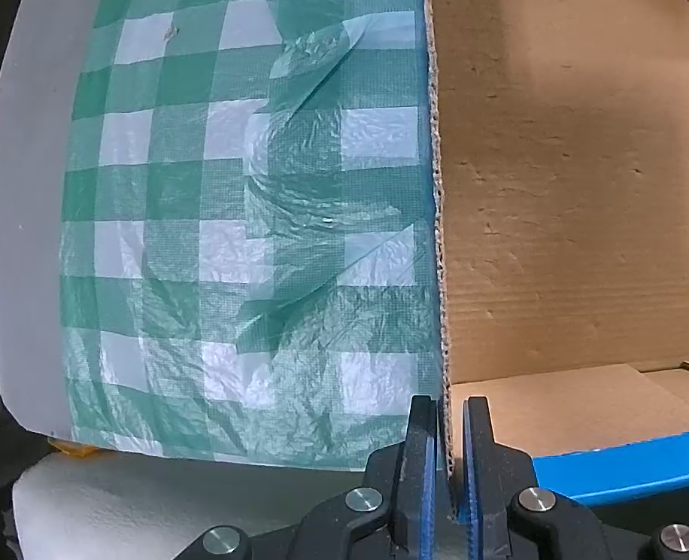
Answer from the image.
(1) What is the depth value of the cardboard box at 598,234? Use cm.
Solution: About 18.9 centimetres
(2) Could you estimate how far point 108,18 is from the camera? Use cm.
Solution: About 22.7 centimetres
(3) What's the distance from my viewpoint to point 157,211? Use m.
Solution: About 0.225 metres
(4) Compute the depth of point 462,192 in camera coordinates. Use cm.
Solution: About 19.9 centimetres
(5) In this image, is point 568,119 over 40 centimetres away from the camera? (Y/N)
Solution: N
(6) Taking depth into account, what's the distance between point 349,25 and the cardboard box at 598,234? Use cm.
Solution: About 15.7 centimetres
